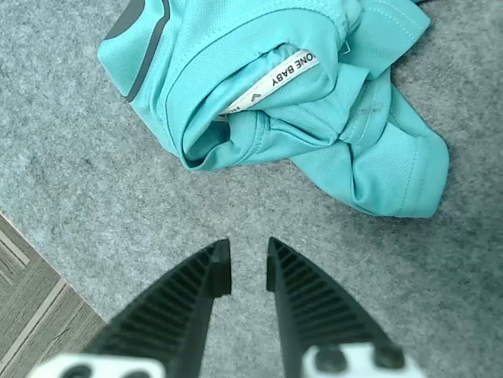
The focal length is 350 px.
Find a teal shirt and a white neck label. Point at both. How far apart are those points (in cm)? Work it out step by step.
Teal shirt: pixel (182, 58), depth ~ 18.3 cm
White neck label: pixel (302, 61), depth ~ 17.0 cm
Offset across the image ~ 6.0 cm
Depth offset = 18.3 - 17.0 = 1.3 cm
Total distance = sqrt(offset across the image**2 + depth offset**2) = sqrt(6.0**2 + 1.3**2) = 6.1 cm
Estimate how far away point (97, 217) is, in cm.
25.0
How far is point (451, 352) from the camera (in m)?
0.20
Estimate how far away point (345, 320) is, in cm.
9.0
